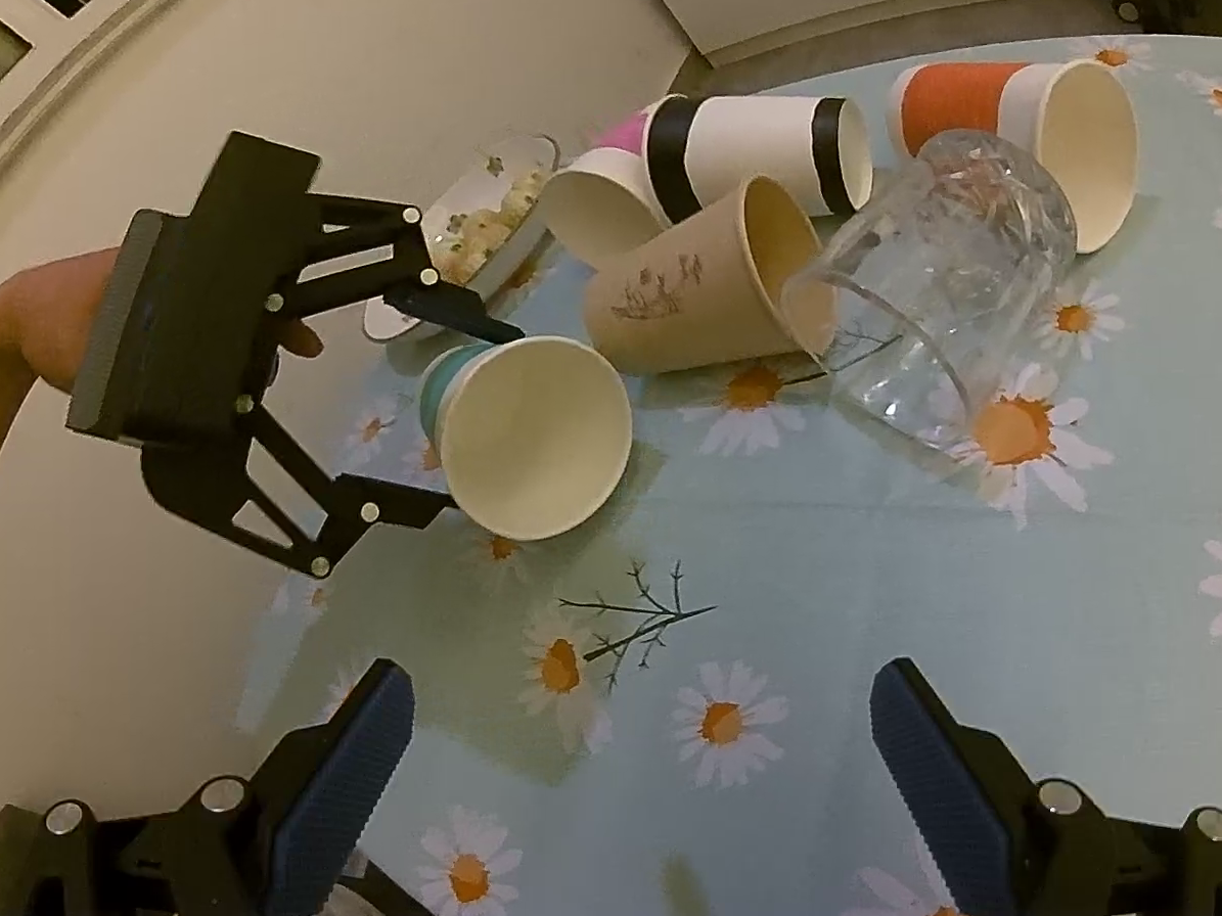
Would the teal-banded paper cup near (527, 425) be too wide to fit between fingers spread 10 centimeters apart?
No
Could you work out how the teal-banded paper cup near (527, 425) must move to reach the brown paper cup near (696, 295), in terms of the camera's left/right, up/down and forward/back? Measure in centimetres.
6 centimeters right, 4 centimeters up, 2 centimeters back
